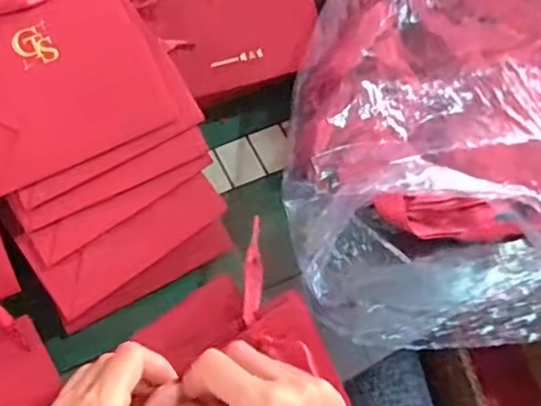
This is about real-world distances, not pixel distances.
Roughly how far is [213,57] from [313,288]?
193 millimetres

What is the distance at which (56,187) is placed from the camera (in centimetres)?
39.4

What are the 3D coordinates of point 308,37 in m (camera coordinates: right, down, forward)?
(0.026, -0.131, 0.495)

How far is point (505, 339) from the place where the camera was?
1.622 feet

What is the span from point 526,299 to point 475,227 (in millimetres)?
65

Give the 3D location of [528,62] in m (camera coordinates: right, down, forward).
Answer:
(0.186, -0.106, 0.507)

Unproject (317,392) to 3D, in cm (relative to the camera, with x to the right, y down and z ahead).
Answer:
(2.3, 10.4, 35.3)

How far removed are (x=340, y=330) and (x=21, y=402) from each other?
0.232 m

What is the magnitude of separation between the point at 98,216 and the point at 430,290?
24.7 cm

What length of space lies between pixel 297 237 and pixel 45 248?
0.592ft

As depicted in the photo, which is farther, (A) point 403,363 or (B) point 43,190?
(A) point 403,363

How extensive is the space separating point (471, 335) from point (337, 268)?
0.112 m

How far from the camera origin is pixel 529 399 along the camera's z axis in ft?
3.294

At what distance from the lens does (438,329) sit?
0.483m

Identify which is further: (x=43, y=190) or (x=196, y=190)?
(x=196, y=190)

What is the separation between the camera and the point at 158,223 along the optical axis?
0.432 m

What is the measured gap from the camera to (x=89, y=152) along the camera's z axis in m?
0.401

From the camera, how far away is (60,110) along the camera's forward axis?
1.291 feet

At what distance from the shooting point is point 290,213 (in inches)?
17.94

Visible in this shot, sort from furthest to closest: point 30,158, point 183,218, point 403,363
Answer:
point 403,363 → point 183,218 → point 30,158

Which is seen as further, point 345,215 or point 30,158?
point 345,215

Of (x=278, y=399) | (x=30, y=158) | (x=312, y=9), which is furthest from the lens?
(x=312, y=9)

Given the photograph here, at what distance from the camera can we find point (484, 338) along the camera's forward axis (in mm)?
491
